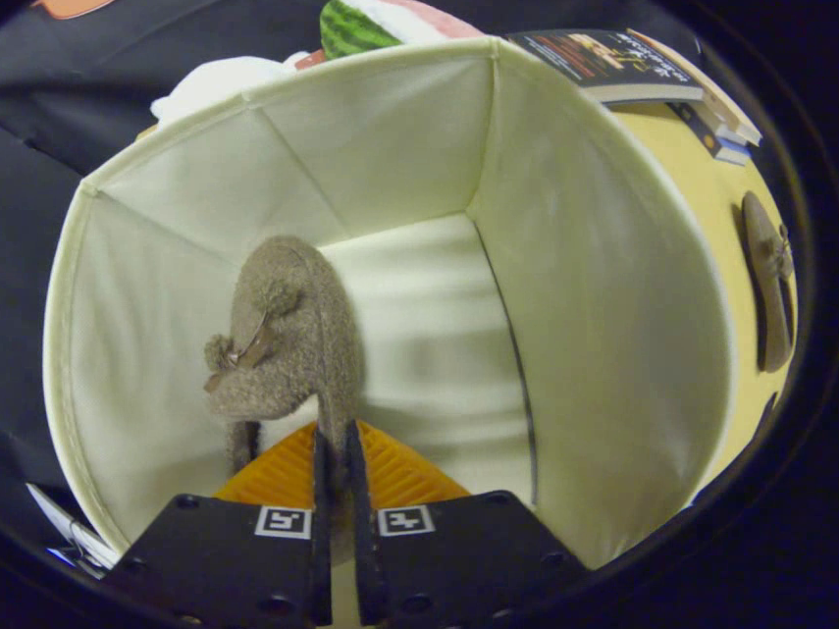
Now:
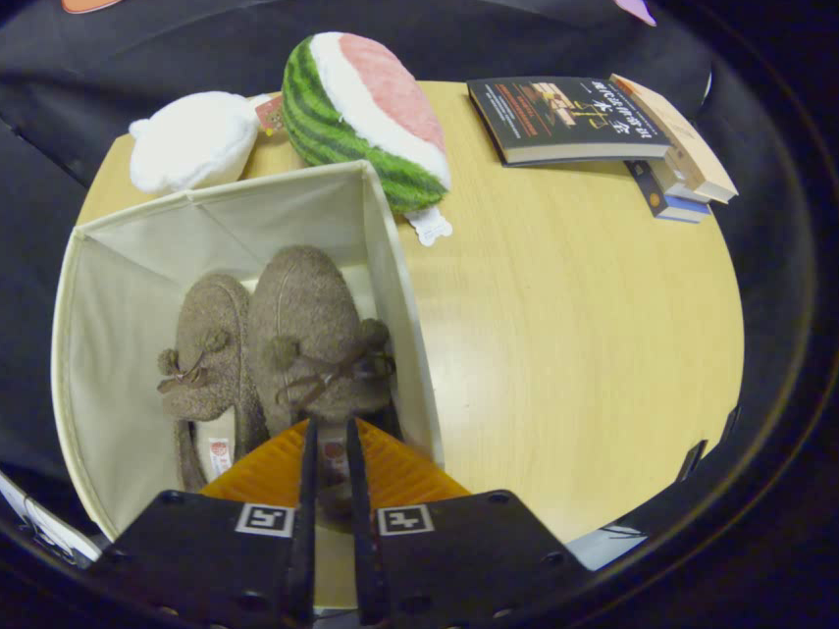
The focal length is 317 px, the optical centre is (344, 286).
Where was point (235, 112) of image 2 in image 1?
[272, 69]
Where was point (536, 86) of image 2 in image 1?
[572, 37]
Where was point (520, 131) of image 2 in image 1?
[579, 74]
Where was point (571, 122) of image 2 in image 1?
[619, 65]
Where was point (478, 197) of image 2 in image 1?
hidden
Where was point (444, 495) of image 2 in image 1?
on the gripper
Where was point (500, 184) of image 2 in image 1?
hidden
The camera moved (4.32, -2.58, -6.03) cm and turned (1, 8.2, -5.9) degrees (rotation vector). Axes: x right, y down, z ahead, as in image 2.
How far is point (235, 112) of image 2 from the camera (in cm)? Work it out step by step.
Match in image 1: (272, 69)
Lens distortion: too large to triangulate
Estimated depth ≈ 28.7 cm
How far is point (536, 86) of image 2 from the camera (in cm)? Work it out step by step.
Match in image 1: (572, 37)
Lens distortion: too large to triangulate
Estimated depth ≈ 29.2 cm
